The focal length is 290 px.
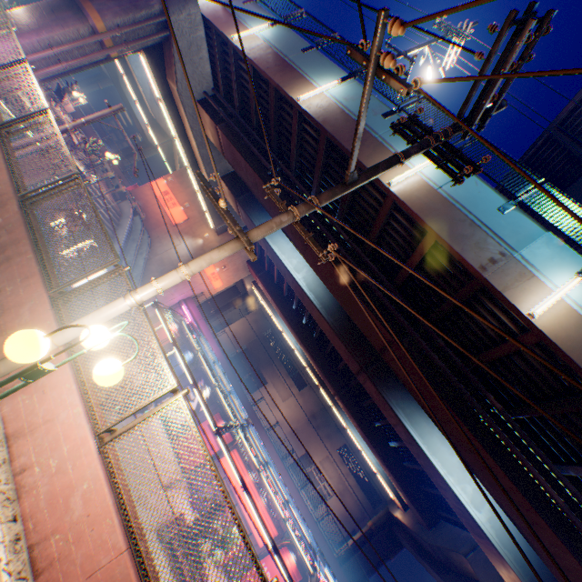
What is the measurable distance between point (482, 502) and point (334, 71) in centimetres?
1903

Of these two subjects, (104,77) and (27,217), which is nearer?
(27,217)

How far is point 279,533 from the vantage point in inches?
858

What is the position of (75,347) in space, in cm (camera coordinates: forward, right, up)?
(442, -327, -86)

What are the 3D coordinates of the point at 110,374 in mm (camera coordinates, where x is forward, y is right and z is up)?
(2955, -1833, -845)

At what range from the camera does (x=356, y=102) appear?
1052cm

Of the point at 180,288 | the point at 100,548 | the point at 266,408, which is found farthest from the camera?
the point at 266,408

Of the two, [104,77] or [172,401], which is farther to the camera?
[104,77]

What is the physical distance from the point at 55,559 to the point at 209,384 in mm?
24203

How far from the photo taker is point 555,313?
700cm

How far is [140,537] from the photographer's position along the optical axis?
370 cm

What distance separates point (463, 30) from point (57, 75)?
1859cm

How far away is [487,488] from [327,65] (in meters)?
16.6

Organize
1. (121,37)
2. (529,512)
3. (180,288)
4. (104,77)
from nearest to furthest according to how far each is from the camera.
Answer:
(529,512) → (121,37) → (180,288) → (104,77)

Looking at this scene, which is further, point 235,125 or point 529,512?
point 235,125

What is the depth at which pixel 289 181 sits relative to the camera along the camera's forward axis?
13.6 m

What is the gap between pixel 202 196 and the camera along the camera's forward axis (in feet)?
77.4

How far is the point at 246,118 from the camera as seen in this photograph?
15.5 metres

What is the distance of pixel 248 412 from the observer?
25422mm

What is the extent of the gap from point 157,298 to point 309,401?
2932 cm

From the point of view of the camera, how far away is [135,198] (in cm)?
3055

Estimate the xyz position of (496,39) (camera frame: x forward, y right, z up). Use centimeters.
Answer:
(442, 313, 382)

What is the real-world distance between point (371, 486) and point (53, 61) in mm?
51605
